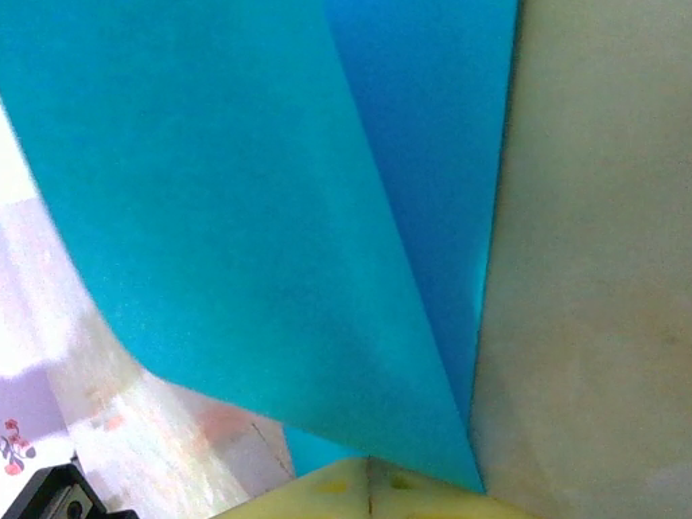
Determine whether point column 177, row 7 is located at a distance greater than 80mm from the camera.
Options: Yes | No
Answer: No
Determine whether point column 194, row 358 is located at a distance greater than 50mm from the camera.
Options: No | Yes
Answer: Yes
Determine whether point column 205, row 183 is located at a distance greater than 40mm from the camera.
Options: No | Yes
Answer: Yes
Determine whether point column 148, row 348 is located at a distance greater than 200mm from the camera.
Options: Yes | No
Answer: No
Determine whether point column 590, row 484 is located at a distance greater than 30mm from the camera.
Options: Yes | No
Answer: Yes
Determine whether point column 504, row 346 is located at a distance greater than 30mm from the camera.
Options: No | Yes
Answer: Yes
